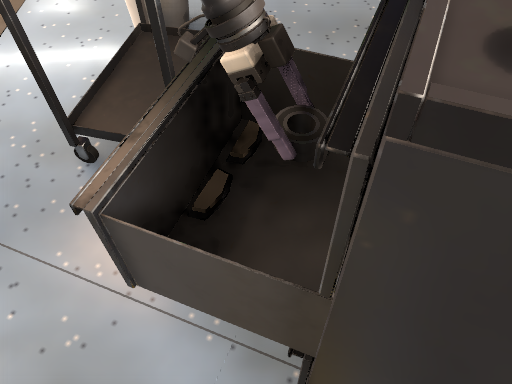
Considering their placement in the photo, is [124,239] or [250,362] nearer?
[124,239]

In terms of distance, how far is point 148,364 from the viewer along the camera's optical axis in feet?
3.523

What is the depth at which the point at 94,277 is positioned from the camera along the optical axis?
1223mm

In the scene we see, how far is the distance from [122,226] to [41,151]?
1189 mm

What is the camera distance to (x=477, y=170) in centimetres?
20.0

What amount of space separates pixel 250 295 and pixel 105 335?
748 millimetres

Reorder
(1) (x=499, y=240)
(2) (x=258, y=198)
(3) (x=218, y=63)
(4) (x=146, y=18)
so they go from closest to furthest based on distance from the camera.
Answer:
(1) (x=499, y=240)
(3) (x=218, y=63)
(2) (x=258, y=198)
(4) (x=146, y=18)

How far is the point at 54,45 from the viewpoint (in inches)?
76.04

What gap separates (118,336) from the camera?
1119 millimetres

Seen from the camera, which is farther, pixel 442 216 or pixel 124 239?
pixel 124 239

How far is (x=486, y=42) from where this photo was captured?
21.8 cm

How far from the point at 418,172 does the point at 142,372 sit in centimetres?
103.1

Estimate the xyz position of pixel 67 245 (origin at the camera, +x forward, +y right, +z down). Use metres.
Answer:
(1.290, -0.571, 0.162)

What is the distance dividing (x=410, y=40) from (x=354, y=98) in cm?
8.7

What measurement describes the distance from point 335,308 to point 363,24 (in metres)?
1.896

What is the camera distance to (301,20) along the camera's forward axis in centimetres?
202.1

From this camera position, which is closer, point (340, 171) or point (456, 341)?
point (456, 341)

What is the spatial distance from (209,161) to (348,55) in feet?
4.131

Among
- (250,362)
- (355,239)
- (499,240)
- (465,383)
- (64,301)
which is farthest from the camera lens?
(64,301)

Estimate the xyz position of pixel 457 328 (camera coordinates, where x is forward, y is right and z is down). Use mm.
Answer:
(316, 149, 101)

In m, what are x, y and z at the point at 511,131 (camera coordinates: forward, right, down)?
(0.178, 0.107, -0.025)

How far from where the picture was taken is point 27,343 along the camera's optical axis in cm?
111.2

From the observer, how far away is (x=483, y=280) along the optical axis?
0.260 meters
